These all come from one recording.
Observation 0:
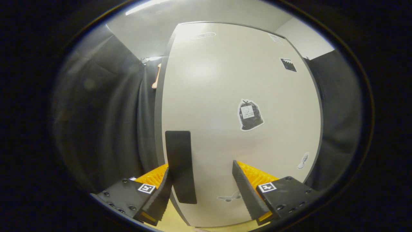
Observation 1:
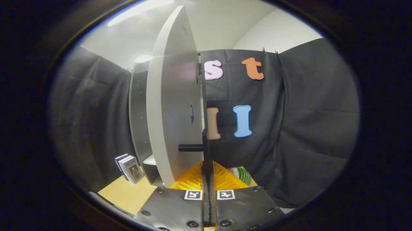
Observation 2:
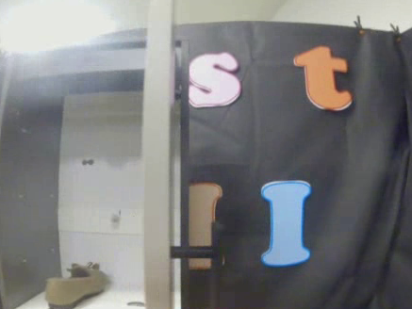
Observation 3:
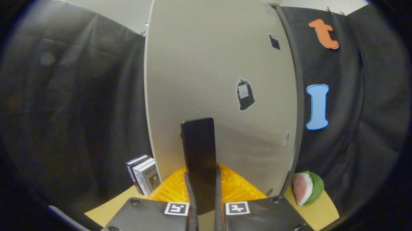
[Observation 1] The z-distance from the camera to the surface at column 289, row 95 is 698 millimetres.
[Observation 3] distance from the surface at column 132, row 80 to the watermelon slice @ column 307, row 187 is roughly 1314 millimetres
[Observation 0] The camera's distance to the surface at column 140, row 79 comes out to 732 millimetres.
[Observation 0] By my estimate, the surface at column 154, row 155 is 641 millimetres from the camera.
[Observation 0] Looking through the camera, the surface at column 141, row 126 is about 662 millimetres away.
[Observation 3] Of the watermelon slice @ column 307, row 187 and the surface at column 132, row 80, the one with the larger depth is the surface at column 132, row 80.
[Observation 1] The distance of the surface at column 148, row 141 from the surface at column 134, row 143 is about 134 millimetres.
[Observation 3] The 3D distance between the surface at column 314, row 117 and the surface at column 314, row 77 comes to 269 millimetres.
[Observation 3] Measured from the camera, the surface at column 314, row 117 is 645 millimetres away.
